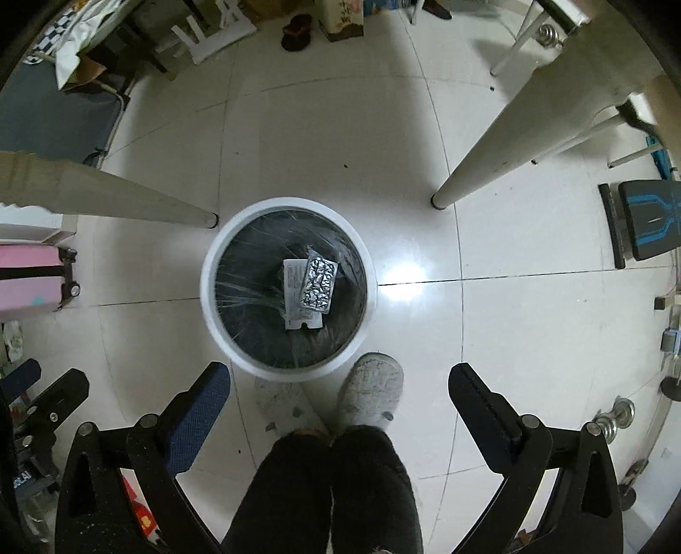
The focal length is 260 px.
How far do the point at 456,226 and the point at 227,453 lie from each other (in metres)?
0.886

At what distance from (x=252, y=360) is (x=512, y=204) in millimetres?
681

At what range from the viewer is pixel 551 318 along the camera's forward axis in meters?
0.546

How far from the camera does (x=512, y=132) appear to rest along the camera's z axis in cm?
20.1

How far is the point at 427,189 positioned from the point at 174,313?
71.9 centimetres

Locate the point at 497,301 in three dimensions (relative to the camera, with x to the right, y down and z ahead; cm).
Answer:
(39.2, 2.8, 55.6)

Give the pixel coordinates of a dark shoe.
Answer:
(295, 31)

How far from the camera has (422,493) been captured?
0.601 m

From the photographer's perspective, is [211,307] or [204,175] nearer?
[211,307]

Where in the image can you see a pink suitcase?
(30, 277)

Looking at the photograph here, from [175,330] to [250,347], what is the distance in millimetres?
396

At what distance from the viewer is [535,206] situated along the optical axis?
0.534m

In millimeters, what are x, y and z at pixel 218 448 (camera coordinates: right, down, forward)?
(-360, 481, 635)

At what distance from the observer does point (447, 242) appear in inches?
22.01

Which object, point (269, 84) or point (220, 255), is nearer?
point (220, 255)

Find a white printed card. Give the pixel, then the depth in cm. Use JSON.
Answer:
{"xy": [295, 298], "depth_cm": 50.3}

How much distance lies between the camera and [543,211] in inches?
20.98

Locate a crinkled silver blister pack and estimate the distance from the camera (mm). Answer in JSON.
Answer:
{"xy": [318, 284], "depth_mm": 513}

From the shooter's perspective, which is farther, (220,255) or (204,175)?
(204,175)

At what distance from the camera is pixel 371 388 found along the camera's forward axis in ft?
1.736

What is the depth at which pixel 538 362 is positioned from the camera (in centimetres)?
55.6
